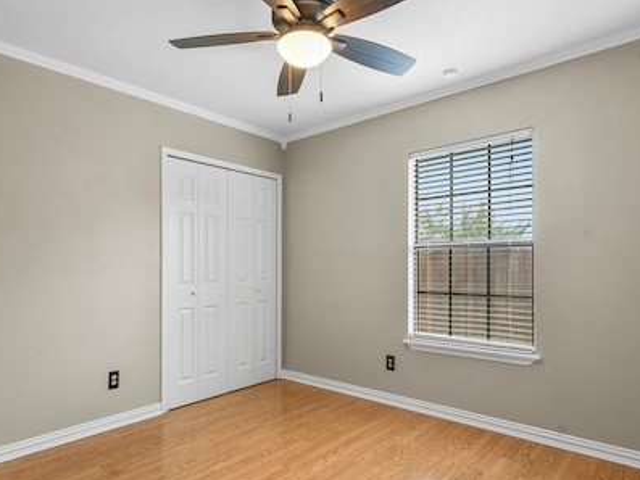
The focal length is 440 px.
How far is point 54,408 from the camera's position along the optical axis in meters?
2.85

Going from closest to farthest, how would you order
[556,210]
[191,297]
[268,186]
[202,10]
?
[202,10] < [556,210] < [191,297] < [268,186]

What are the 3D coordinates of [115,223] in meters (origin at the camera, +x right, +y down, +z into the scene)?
(-1.54, -0.12, 3.27)

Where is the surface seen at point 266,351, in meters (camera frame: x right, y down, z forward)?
(-0.55, 1.16, 4.41)

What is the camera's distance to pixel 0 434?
2.60 m

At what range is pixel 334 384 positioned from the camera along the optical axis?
410cm

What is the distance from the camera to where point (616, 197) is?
2705mm

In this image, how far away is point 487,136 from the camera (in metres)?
3.28

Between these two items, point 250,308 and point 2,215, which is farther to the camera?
point 250,308

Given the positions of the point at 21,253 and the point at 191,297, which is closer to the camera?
the point at 21,253

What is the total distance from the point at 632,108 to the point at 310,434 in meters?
2.92

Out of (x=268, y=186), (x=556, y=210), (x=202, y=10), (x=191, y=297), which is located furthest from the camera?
(x=268, y=186)

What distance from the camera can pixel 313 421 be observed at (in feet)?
10.8

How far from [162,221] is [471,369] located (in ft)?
8.86

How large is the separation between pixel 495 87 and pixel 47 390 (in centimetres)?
377

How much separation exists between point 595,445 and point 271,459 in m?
2.01

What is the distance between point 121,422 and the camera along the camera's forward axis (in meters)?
3.18

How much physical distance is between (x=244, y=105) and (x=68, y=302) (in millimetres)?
2092

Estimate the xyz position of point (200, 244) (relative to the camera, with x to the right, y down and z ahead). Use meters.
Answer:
(-1.06, 0.04, 3.86)

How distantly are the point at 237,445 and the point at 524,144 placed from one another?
2.87m

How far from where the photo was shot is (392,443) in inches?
113

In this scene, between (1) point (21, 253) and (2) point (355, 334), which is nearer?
(1) point (21, 253)

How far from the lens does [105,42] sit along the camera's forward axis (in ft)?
9.05
